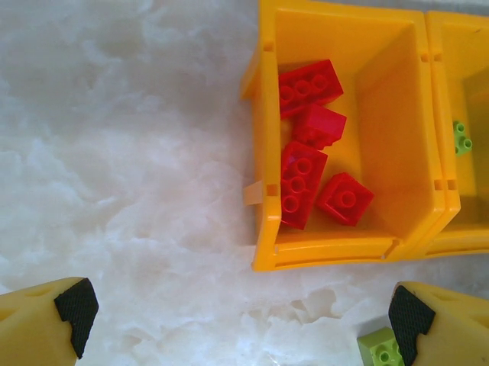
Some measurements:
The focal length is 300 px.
Query: In the image, which direction should the small red lego at x=319, y=126 be nudged to increase its distance from the lime green lego at x=462, y=141, right or left?
Result: left
Query: If the small red lego at x=319, y=126 were packed so it is in the same image column as the lime green lego at x=462, y=141, would that mean pushing it left?
Result: no
